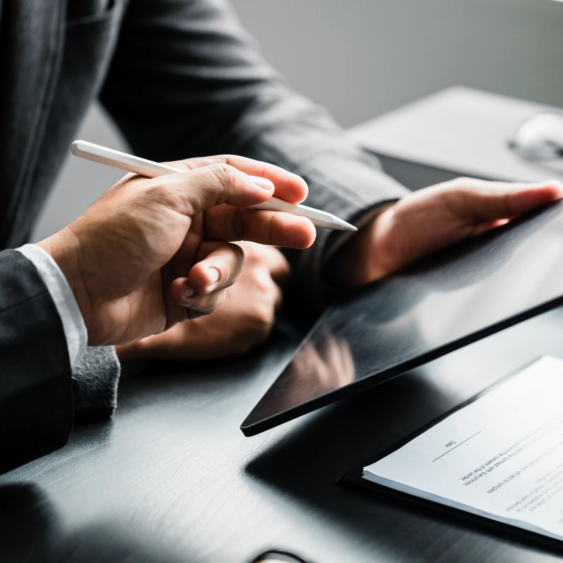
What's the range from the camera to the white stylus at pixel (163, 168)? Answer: roughly 64cm
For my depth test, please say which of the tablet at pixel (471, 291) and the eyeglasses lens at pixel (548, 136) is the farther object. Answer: the eyeglasses lens
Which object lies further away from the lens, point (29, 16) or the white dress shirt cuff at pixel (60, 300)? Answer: point (29, 16)
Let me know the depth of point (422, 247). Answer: roughly 79cm
